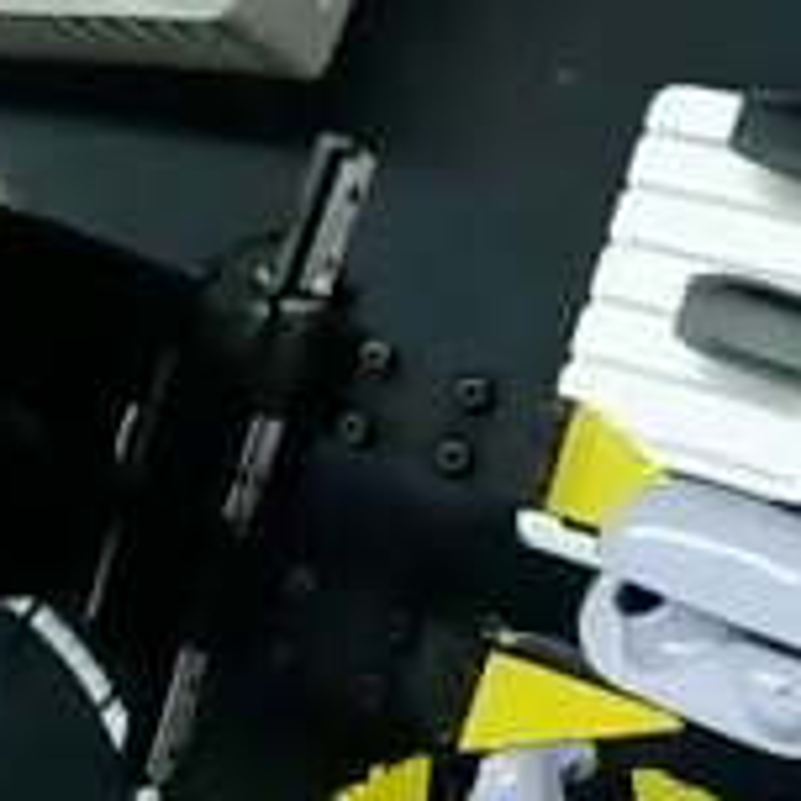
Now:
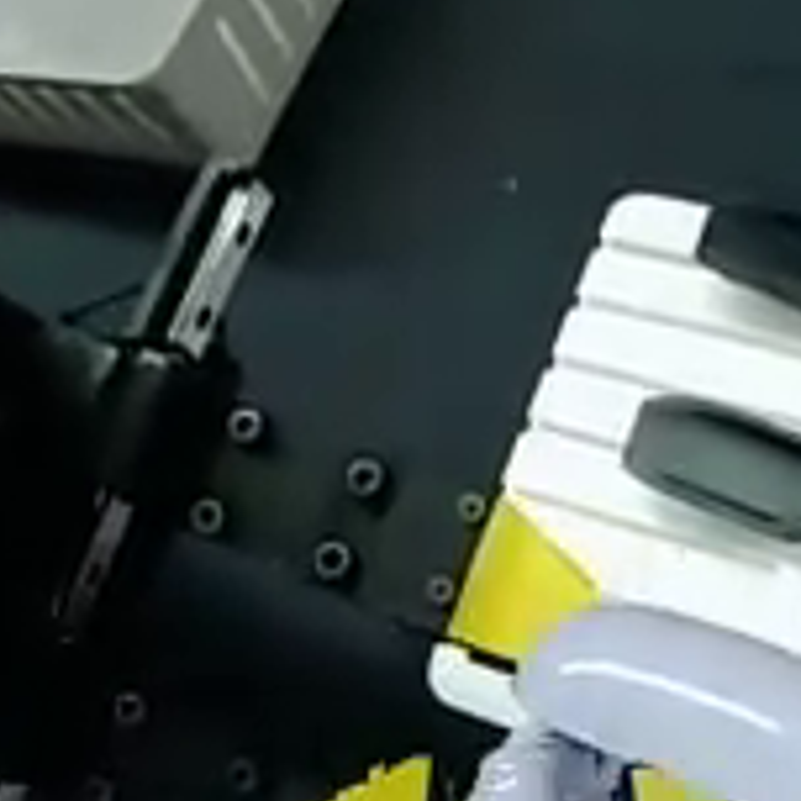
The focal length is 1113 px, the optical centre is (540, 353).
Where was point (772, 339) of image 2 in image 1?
[799, 215]
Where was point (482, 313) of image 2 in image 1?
[545, 200]
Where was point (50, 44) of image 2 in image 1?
out of view
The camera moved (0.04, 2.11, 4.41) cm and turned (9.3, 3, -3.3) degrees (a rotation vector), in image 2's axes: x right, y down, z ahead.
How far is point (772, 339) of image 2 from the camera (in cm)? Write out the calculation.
In image 1: (799, 215)
Lens distortion: small
Corrected for the turn = (799, 215) rotated by (-9.3, -3, 3.3) degrees = (739, 410)
Disparity in y = 410 − 339 = 71 px
Pixels from centre = 410 − 353 = 57 px
Depth = (focal length × move down − pixels from centre × move ahead) / disparity = (1113 × 2.11 − 57 × 4.41) / 71 = (2348.43 − 251.37) / 71 = 2097.06 / 71 = 29.5 cm
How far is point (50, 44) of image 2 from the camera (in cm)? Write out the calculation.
In image 1: out of view, so can't triangulate
Depth by eye ≈ 46.8 cm
